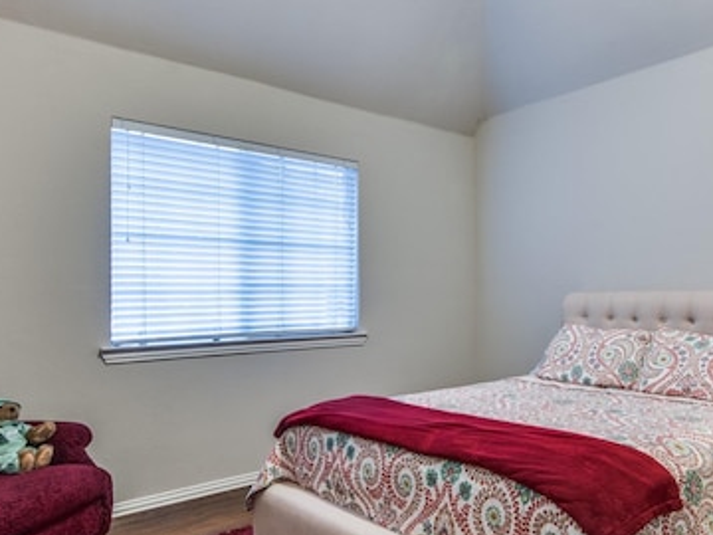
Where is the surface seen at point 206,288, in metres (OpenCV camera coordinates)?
(-0.84, 0.12, 3.66)

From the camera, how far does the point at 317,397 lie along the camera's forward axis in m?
4.01

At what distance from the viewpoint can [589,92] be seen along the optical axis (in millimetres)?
3867

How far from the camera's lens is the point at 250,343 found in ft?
12.3

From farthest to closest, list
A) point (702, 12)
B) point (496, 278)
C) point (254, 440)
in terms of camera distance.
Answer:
point (496, 278) → point (254, 440) → point (702, 12)

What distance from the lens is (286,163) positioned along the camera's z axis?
3.96m

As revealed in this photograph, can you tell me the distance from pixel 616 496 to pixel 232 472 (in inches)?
104

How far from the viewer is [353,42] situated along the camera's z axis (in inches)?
148

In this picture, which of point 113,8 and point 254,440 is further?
point 254,440

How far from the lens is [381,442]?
6.96 ft

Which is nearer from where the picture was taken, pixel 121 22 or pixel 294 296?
pixel 121 22

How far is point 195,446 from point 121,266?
1.07 metres

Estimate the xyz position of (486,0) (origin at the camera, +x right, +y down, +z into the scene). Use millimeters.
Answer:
(851, -1728, 3868)

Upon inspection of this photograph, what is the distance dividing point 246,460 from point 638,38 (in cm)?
341

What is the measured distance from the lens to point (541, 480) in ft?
5.11

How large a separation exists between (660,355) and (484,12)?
2484 mm

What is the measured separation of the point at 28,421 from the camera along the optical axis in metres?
3.03

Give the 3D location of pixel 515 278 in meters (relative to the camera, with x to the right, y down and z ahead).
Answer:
(1.20, 0.08, 4.40)

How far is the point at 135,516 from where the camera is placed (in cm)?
327

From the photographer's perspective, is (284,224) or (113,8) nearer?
(113,8)

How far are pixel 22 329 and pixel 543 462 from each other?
2550 mm

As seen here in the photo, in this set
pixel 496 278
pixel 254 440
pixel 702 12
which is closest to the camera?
pixel 702 12

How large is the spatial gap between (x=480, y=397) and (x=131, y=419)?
1831mm
